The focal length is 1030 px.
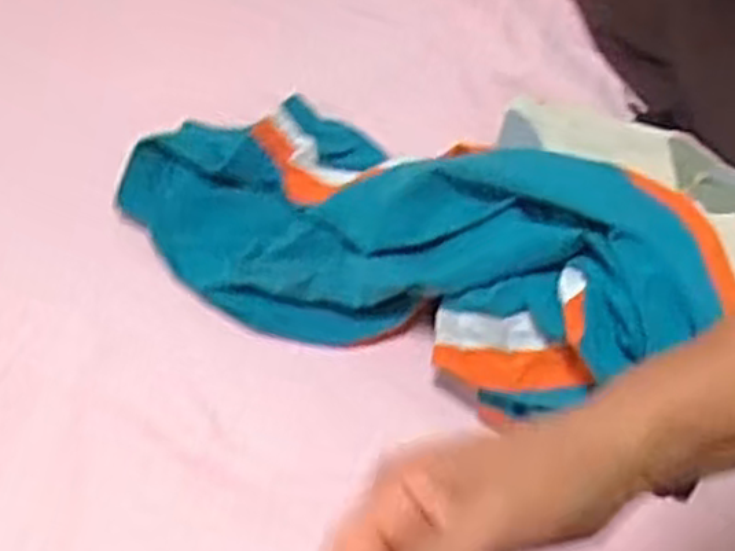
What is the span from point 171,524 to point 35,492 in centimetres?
12.2

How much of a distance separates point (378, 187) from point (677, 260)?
0.271 metres

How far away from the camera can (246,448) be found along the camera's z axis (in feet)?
2.870

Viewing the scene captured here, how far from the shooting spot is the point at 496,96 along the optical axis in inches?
40.72

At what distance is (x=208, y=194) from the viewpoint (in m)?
0.948

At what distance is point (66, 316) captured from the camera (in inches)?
36.61

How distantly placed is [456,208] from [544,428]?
1.486 ft

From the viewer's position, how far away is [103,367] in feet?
2.929

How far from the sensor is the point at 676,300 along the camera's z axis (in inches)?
27.29

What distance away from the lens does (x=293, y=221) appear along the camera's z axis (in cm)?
92.3

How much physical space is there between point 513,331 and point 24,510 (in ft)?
1.436

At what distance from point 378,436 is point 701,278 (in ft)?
1.026

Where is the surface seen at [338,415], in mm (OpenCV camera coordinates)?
(-23, 122, 881)

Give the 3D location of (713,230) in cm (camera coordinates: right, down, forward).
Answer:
(25.9, -3.3, 75.7)

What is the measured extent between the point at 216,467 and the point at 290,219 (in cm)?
22.8

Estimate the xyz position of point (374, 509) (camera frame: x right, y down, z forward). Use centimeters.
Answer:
(0.3, 8.4, 36.2)

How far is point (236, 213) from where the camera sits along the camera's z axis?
93.5 cm

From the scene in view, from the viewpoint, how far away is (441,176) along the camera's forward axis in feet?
2.669
